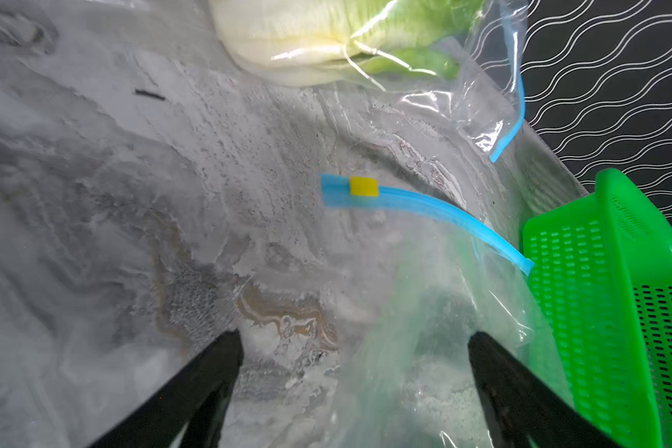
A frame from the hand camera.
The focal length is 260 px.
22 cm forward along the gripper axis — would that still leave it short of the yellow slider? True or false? false
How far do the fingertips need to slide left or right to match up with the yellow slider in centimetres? right: 0.6 cm
